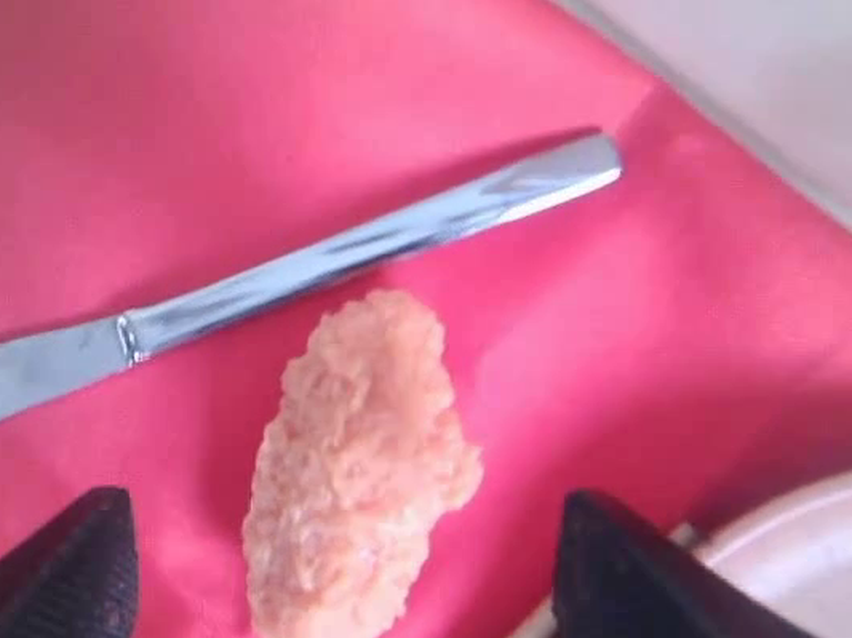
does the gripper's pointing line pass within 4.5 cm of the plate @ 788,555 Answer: nope
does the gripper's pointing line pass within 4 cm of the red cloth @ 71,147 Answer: nope
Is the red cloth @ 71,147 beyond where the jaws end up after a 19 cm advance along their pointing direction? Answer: nope
